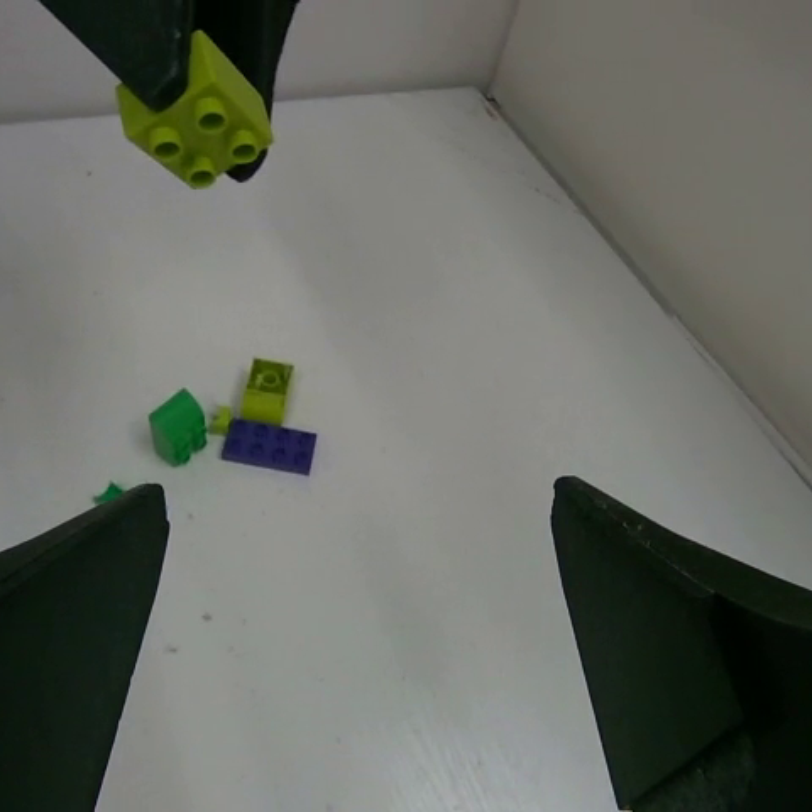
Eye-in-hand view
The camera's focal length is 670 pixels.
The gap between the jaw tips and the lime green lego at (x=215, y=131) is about 113 mm.
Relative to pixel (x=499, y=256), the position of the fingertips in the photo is lower.
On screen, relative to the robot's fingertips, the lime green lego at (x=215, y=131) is higher.
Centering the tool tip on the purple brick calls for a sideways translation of 86 mm left.
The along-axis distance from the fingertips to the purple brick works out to 207 mm.
